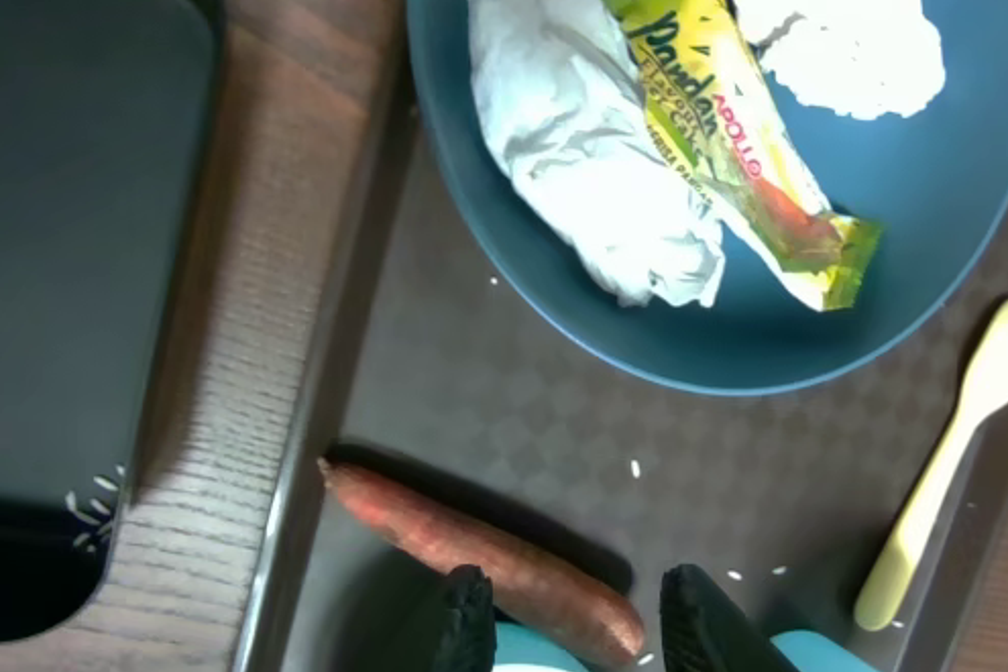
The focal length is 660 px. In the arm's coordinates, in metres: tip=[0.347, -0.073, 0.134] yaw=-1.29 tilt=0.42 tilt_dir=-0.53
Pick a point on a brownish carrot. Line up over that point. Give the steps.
Brownish carrot: at (550, 595)
Spot straight below the gripper: (442, 395)
Offset right in the picture ≈ 0.033 m
Offset up in the picture ≈ -0.068 m
Picture right, in the arm's axes = (cos(yaw), sin(yaw)) = (cos(-1.29), sin(-1.29)) = (0.277, -0.961)
Picture up, in the arm's axes = (-sin(yaw), cos(yaw)) = (0.961, 0.277)
Move = offset right · picture right + offset up · picture up = 0.033 · (0.277, -0.961) + (-0.068) · (0.961, 0.277) = (-0.056, -0.051) m
New position = tip + move = (0.347, -0.073) + (-0.056, -0.051) = (0.291, -0.124) m
Distance to move = √((-0.056)² + (-0.051)²) = 0.076 m
Lined up to begin with (within 0.02 m)? 0.076 ≥ 0.02, so no
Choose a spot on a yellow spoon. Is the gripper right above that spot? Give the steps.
Yellow spoon: at (998, 371)
Spot straight below the gripper: (442, 395)
Offset right in the picture ≈ 0.237 m
Offset up in the picture ≈ 0.000 m
Picture right, in the arm's axes = (cos(yaw), sin(yaw)) = (cos(-1.29), sin(-1.29)) = (0.277, -0.961)
Picture up, in the arm's axes = (-sin(yaw), cos(yaw)) = (0.961, 0.277)
Move = offset right · picture right + offset up · picture up = 0.237 · (0.277, -0.961) + 0.000 · (0.961, 0.277) = (0.066, -0.228) m
New position = tip + move = (0.347, -0.073) + (0.066, -0.228) = (0.413, -0.301) m
Distance to move = √(0.066² + (-0.228)²) = 0.237 m
Lined up (within 0.02 m)? 0.237 ≥ 0.02, so no
